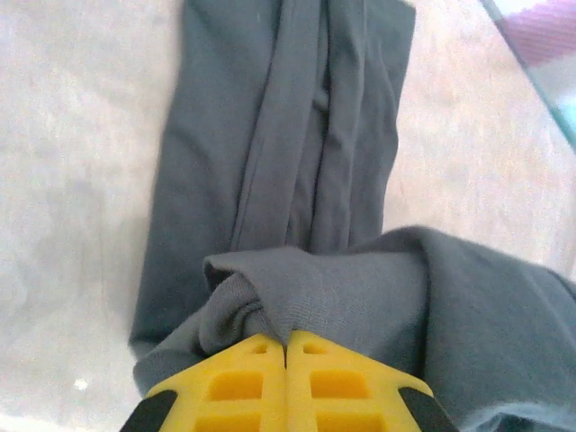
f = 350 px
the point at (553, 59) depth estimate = 17.9 inches
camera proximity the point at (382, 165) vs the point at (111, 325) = the point at (111, 325)
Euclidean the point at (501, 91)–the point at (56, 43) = 18.4 inches
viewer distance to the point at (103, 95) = 8.6 inches
